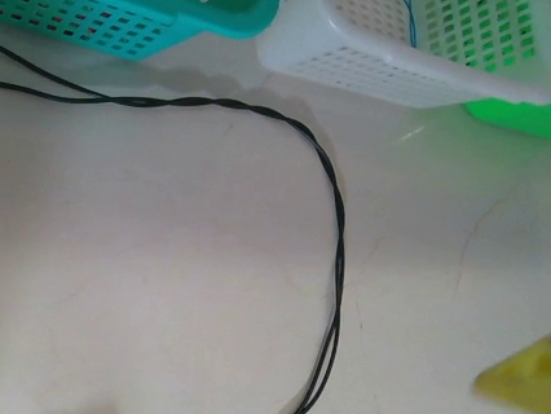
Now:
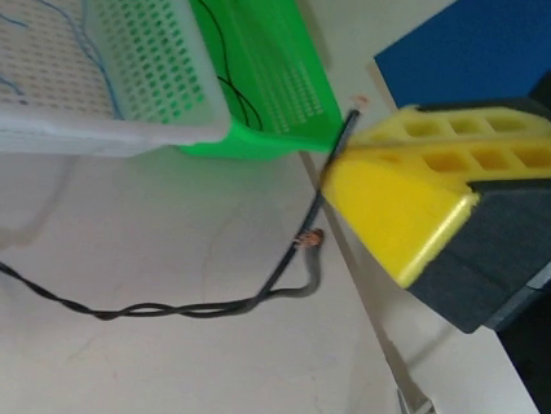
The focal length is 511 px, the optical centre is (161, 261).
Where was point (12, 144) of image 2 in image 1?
[322, 71]
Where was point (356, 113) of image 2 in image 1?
moved
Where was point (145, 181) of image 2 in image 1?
[425, 138]
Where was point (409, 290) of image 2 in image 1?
moved
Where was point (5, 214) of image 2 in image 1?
[292, 141]
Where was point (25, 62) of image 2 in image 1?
out of view
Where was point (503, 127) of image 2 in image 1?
out of view
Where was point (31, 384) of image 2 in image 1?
[286, 311]
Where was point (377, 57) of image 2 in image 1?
out of view
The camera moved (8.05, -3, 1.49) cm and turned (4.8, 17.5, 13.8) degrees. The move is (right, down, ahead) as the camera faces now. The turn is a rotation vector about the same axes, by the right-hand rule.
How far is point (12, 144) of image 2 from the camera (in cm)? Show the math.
In image 1: (322, 71)
Lens distortion: small
Without the rotation = (322, 71) rotated by (-4.8, -17.5, -13.8) degrees = (119, 111)
Shift in x = 119 − 12 = 107 px
Pixels from centre = 119 − 161 = -42 px
Depth = (focal length × move right − pixels from centre × move ahead) ÷ shift = (511 × 8.05 − (-42) × 1.49) ÷ 107 = (4113.55 − (-62.58)) ÷ 107 = 4176.13 ÷ 107 = 39.0 cm
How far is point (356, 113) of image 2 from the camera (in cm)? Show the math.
In image 1: it moved, so can't triangulate
Estimated depth ≈ 14.2 cm
